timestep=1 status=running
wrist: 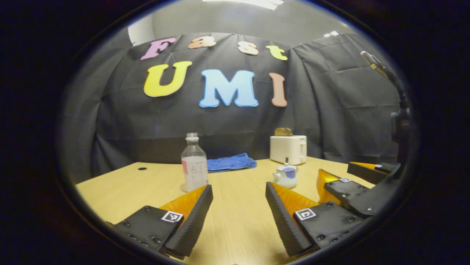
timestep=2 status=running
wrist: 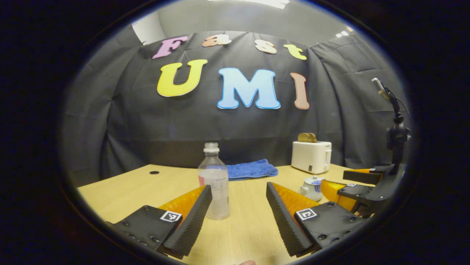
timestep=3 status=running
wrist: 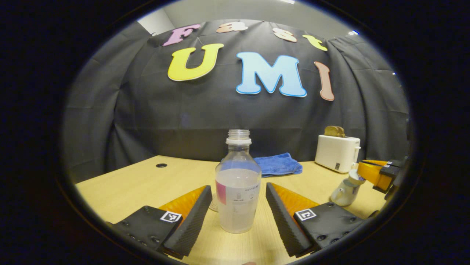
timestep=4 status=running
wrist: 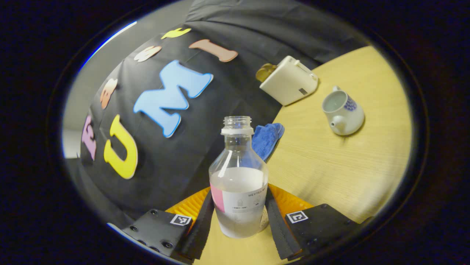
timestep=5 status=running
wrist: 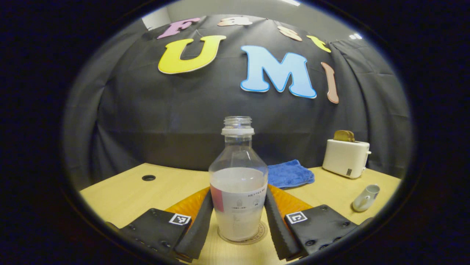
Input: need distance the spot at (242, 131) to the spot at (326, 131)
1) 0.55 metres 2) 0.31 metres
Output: 1
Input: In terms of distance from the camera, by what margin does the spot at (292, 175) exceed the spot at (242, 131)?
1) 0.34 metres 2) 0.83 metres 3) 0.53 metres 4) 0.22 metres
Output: 4
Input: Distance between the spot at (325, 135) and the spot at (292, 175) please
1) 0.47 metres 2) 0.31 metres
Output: 2
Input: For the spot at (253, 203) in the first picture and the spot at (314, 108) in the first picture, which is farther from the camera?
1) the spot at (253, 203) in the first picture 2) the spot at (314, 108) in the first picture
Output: 2
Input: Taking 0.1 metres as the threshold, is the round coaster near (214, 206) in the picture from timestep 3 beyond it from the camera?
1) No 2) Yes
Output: 2
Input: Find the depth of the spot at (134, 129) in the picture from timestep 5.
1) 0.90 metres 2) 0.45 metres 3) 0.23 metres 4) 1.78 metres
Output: 2
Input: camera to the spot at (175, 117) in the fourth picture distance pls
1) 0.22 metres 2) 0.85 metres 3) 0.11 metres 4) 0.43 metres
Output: 4
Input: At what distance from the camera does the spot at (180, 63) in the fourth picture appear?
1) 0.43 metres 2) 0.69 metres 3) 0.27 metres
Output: 1
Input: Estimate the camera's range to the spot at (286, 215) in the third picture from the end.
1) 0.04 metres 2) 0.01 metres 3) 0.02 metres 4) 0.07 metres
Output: 4
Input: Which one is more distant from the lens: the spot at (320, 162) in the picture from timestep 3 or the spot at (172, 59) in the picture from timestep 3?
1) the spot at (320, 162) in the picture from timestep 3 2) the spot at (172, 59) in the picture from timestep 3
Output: 2
